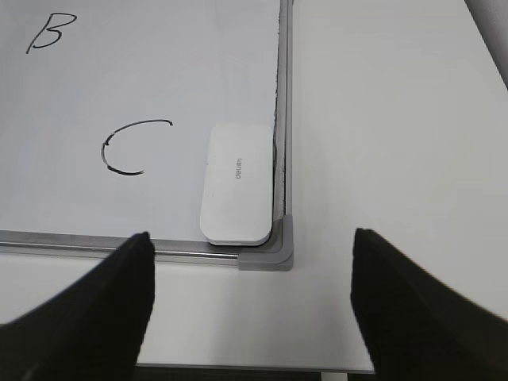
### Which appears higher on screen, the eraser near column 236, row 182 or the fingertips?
The eraser near column 236, row 182 is higher in the picture.

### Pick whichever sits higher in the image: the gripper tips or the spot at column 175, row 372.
In the image, the gripper tips appear higher than the spot at column 175, row 372.

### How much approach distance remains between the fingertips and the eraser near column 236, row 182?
Around 22.5 cm to go.

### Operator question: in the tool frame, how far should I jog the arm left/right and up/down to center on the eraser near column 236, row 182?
Move 1.1 cm left and 8.1 cm down.

